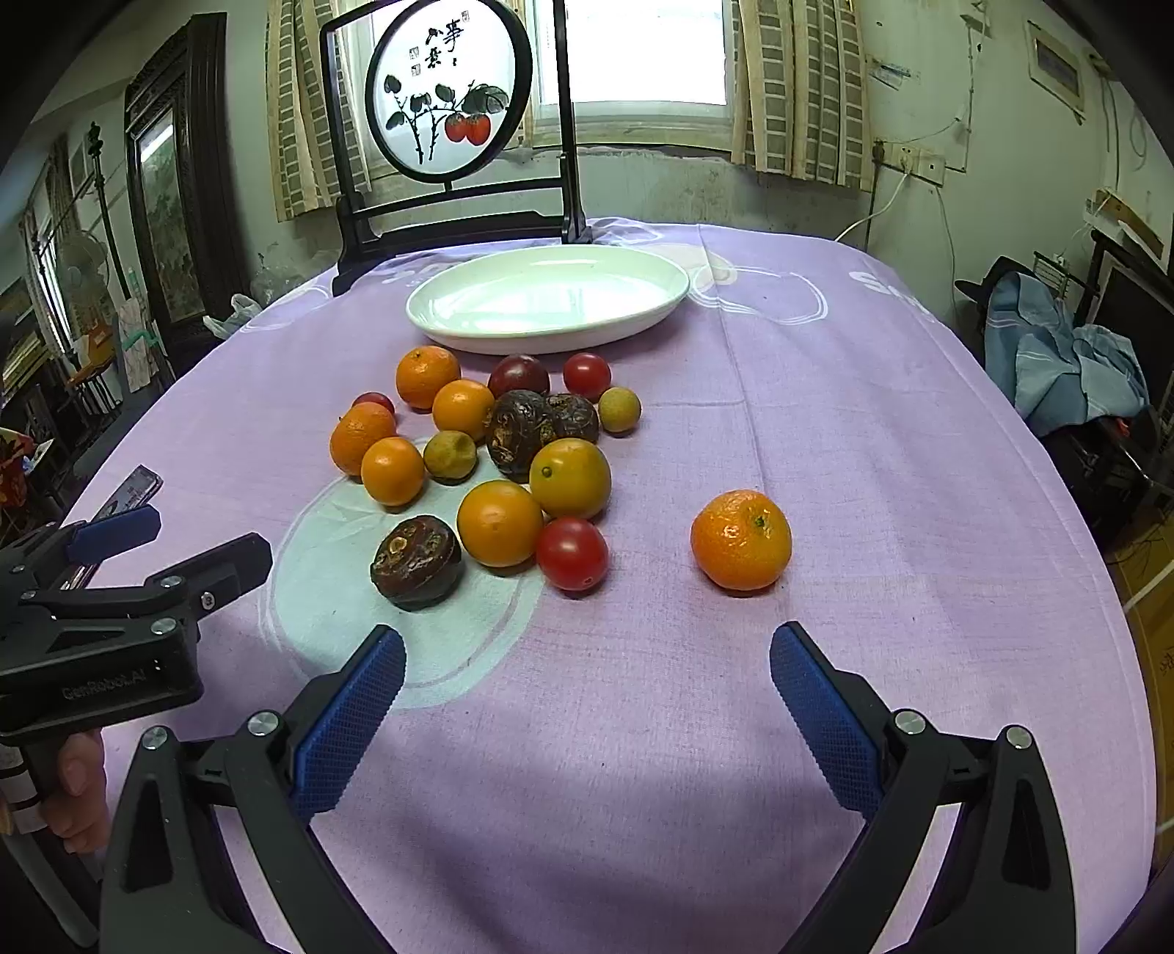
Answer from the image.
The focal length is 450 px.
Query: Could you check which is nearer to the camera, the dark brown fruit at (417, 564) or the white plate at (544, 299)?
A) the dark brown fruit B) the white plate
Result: A)
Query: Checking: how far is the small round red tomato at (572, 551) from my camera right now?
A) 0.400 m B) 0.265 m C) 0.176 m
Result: C)
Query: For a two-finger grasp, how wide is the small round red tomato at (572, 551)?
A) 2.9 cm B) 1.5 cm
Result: A)
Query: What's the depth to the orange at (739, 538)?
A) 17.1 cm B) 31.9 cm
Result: A)
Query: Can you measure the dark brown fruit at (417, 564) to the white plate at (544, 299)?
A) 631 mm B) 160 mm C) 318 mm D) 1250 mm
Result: C)
